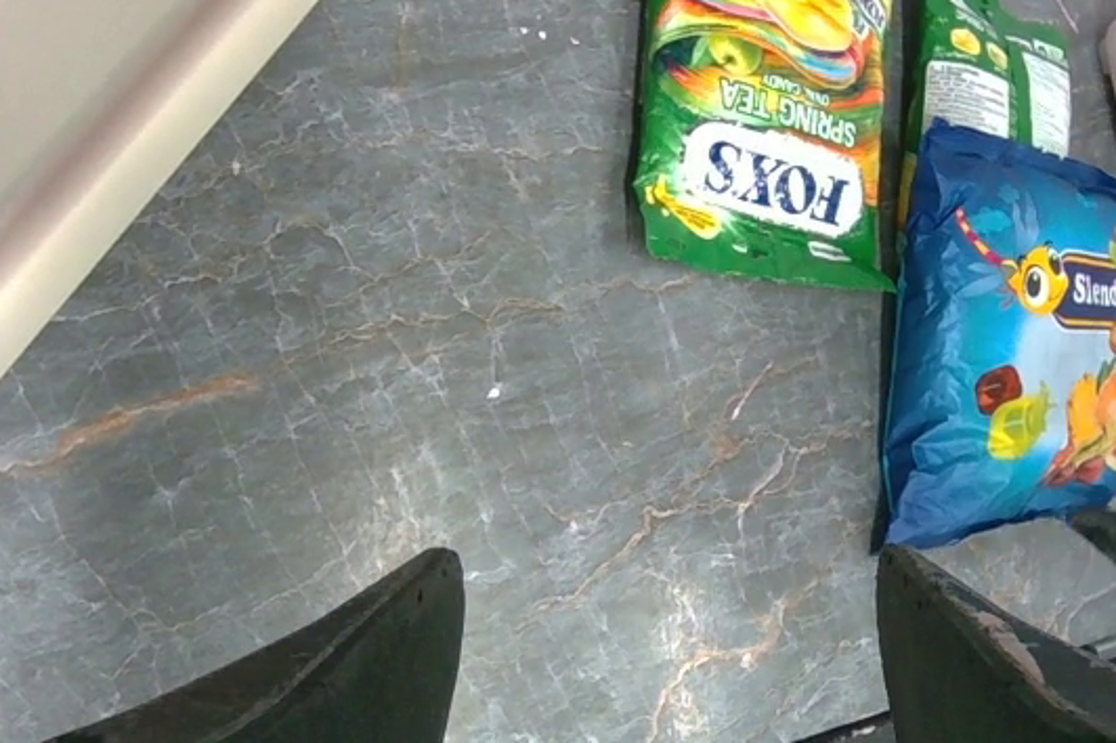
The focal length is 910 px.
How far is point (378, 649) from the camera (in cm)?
10.5
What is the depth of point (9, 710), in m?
0.24
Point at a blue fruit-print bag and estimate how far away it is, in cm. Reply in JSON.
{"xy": [1012, 343], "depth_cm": 42.3}
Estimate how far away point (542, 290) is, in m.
0.33
